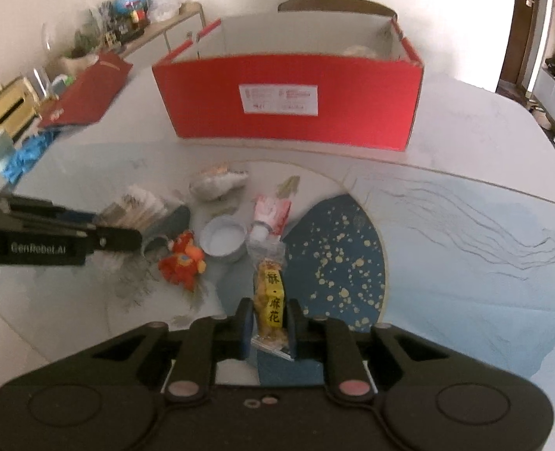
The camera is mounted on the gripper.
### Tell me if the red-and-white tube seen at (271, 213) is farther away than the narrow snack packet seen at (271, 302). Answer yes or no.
yes

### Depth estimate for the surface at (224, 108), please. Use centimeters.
Around 29.5 centimeters.

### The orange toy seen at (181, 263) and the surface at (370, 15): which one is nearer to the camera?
That's the orange toy seen at (181, 263).

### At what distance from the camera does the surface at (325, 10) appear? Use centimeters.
Around 85.6 centimeters.

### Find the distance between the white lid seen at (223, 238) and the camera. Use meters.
It's roughly 0.242 meters from the lens.

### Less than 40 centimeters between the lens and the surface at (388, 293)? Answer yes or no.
yes

